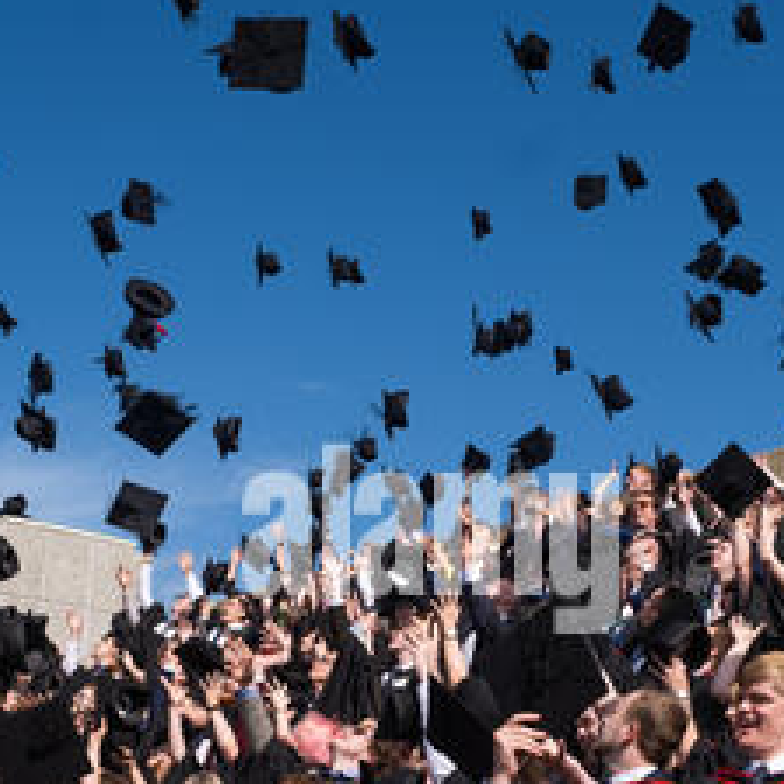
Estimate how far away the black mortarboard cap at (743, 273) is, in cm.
1089.1
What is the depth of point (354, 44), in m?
9.828
